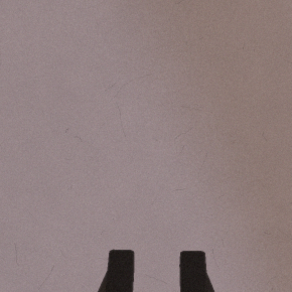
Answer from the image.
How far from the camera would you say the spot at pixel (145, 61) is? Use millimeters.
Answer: 293 millimeters.
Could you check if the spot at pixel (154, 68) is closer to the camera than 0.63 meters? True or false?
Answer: True.
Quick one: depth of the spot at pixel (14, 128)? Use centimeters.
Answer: 30.4 centimeters.
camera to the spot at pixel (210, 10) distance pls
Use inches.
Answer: 11.2 inches.
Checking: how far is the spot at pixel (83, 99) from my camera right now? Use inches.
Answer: 11.8 inches.
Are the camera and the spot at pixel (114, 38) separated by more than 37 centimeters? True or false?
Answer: False.
